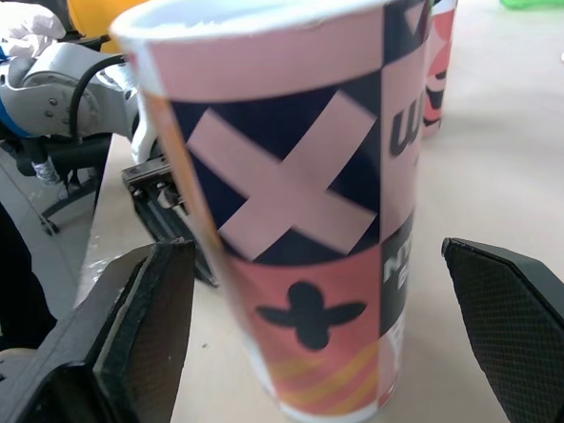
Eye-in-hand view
**Question:** Report the depth difference of pixel (290,397) with respect to pixel (159,125). Report lengths in millimetres. No need to be exact.
**Answer:** 53 mm

**Question:** What distance separates pixel (32,114) from the camera in millimetres? No need to be exact.
**Answer:** 275 mm

**Question:** Depth-wise, which is further back, pixel (54,66) or pixel (473,276)?
**Answer:** pixel (54,66)

